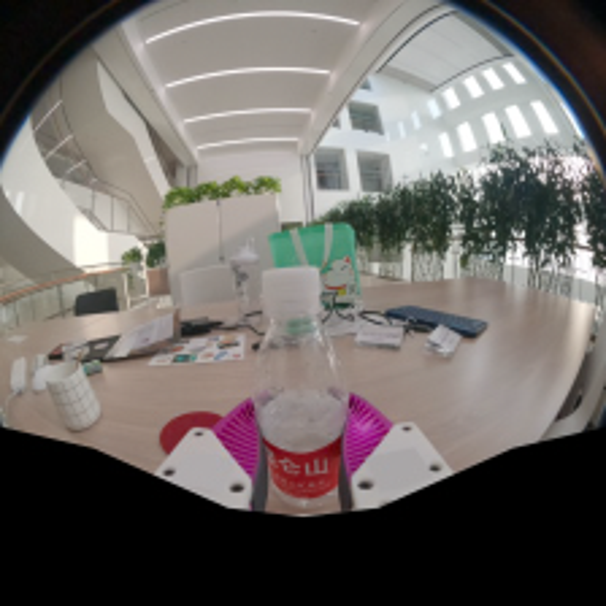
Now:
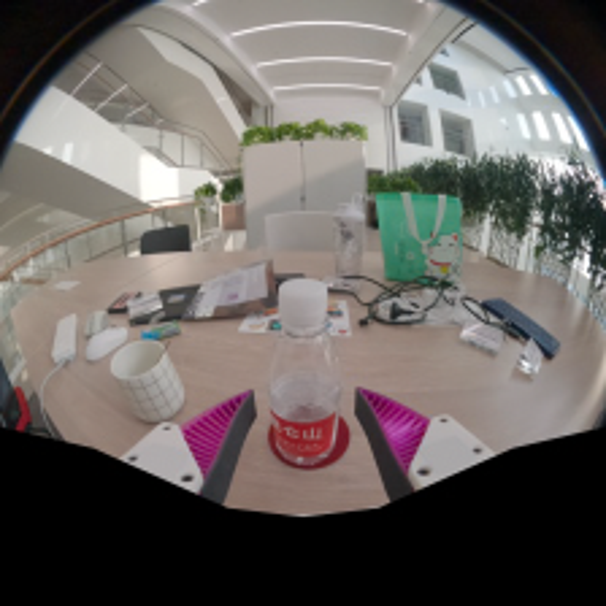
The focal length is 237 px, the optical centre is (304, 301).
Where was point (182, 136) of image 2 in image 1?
[112, 198]
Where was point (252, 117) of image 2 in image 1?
[176, 179]
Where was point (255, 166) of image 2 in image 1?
[176, 228]
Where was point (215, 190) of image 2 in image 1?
[140, 255]
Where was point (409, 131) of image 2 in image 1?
[327, 178]
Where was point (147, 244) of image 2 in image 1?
[80, 306]
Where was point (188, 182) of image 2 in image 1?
[116, 248]
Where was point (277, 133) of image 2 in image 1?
[196, 194]
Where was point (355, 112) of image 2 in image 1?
[273, 166]
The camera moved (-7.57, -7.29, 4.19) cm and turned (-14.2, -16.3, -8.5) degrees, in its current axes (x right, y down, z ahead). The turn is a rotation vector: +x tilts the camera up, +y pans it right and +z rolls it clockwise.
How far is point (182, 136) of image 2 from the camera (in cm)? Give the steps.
Same point in image 1: (112, 198)
Lens distortion: too large to triangulate
Depth by eye ~ 359.7 cm
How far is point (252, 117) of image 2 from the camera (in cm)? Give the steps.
Same point in image 1: (176, 179)
Lens distortion: too large to triangulate
Depth by eye ~ 500.6 cm
